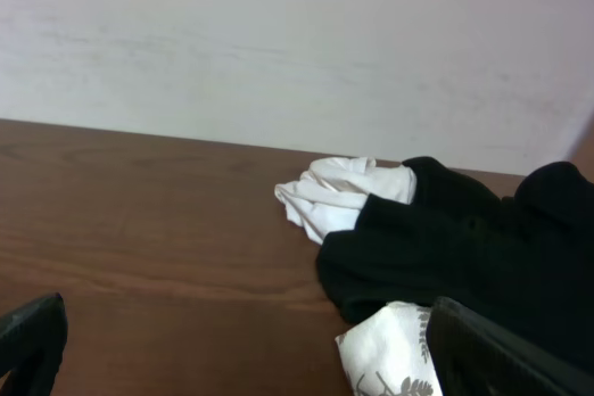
Query: Is the white garment at (323, 198) less than 40 cm from the gripper's fingertips? (yes/no)
Result: Yes.
Query: Distance of the black garment at (511, 255) from the lens?
Result: About 33.7 cm.
Query: lateral delta fingertips to the black garment at (511, 255)
Result: Right 24.3 cm.
